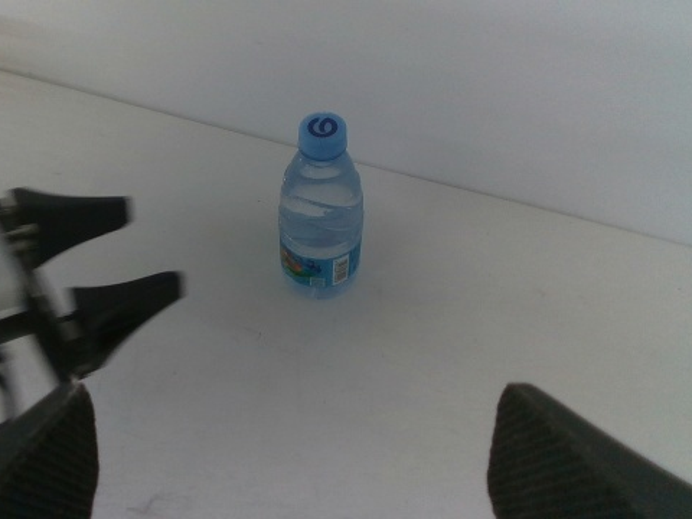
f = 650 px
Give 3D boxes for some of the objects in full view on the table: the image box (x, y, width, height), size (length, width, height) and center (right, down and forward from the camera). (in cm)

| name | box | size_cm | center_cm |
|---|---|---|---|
| blue plastic water bottle | [278, 112, 85, 186] | [5.3, 5.0, 16.8] | [-2.0, -2.0, 47.6] |

